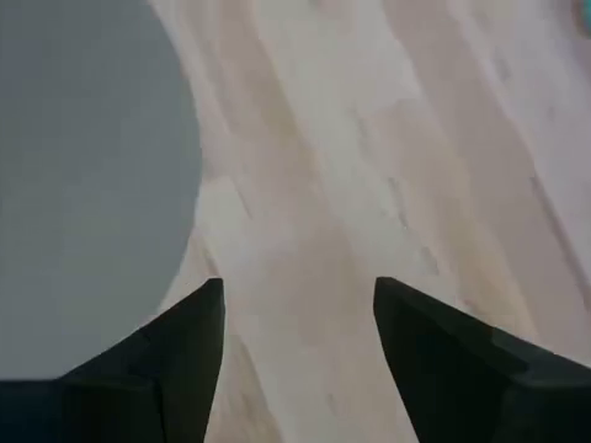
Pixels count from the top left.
Pixel [336, 387] — depth (meters)? Round it.
Somewhere near 0.26 m.
Pixel [62, 299] — depth (meters)? Round it.
Somewhere near 0.26 m.
Pixel [320, 275] — depth (meters)? Round it.
Somewhere near 0.27 m.
